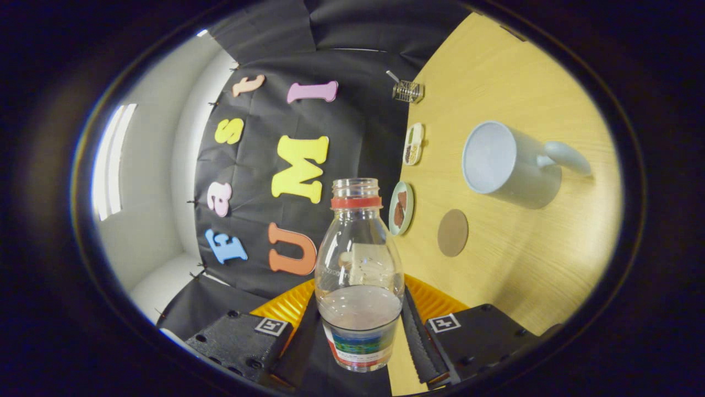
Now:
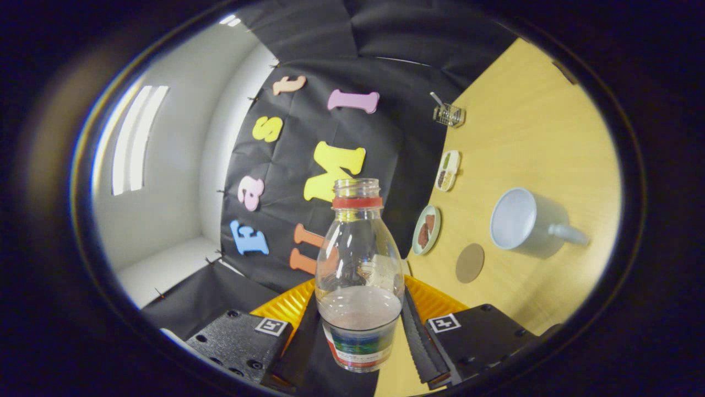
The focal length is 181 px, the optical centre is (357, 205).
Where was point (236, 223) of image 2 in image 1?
[210, 232]
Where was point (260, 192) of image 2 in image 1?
[228, 196]
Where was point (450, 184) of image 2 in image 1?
[417, 157]
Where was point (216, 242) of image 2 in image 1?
[196, 256]
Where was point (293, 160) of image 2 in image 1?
[258, 158]
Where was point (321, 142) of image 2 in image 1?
[284, 136]
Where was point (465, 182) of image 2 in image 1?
[431, 151]
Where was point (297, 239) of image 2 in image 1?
[272, 239]
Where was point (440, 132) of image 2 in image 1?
[403, 111]
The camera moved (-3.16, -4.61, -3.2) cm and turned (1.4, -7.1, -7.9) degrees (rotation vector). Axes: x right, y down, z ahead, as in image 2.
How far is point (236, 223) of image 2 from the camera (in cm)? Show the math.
In image 1: (210, 232)
Lens distortion: too large to triangulate
Depth by eye ≈ 108.0 cm
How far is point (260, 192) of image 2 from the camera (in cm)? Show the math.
In image 1: (228, 196)
Lens distortion: too large to triangulate
Depth by eye ≈ 100.2 cm
